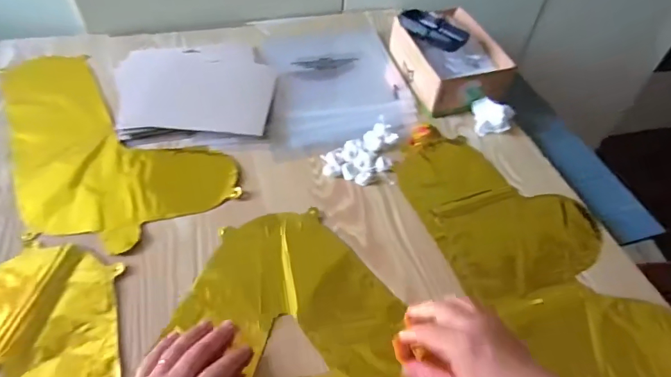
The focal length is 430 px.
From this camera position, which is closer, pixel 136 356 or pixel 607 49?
pixel 136 356

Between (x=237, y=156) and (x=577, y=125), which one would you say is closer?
(x=237, y=156)

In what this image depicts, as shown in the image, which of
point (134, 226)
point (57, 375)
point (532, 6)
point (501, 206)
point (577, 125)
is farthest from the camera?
point (577, 125)

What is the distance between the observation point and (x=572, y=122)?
3.907 feet

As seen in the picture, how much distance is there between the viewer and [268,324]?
1.434 ft

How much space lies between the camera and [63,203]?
20.31 inches

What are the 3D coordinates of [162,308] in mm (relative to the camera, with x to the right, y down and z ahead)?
(-179, 124, 442)

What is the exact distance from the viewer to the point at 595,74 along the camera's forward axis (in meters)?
1.140

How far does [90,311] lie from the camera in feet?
1.412

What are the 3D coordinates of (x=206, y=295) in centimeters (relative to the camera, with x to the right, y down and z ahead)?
(-13.6, 11.3, 45.3)

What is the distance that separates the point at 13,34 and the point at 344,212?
113.6cm

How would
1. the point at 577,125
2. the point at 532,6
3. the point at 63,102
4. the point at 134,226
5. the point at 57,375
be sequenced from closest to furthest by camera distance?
the point at 57,375 < the point at 134,226 < the point at 63,102 < the point at 532,6 < the point at 577,125

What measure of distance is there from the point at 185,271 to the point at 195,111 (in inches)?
10.14

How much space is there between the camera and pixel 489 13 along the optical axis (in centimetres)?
108.7

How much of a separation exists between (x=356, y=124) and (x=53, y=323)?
0.437 m

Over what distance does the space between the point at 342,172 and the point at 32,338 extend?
1.230ft

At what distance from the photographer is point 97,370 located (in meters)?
0.397

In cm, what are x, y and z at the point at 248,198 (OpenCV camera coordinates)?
(-10.9, 1.2, 53.6)

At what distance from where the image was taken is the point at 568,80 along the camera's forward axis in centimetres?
115.3

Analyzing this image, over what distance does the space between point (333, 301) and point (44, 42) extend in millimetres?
663

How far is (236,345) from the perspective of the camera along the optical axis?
1.364 ft

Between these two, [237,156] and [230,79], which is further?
[230,79]

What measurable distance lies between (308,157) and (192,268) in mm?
211
